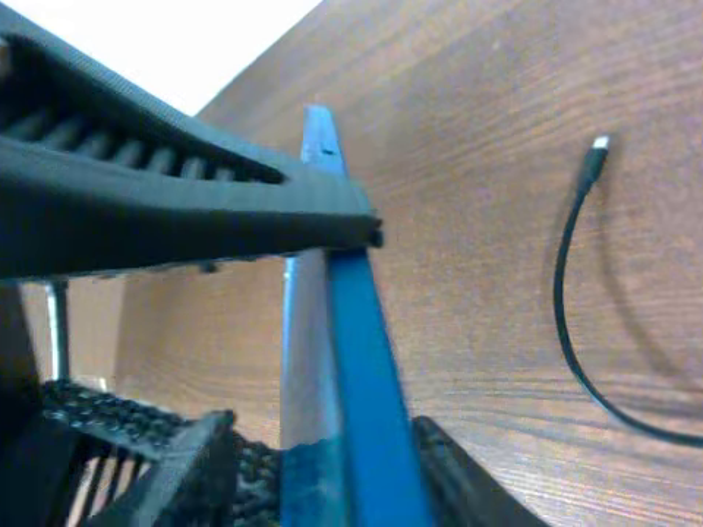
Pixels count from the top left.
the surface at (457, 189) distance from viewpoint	323 mm
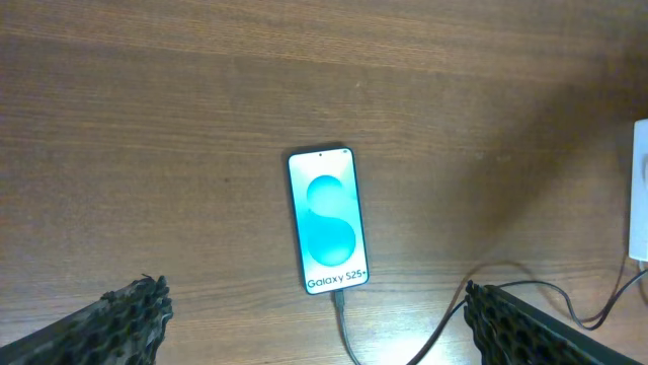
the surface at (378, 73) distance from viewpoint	387 mm
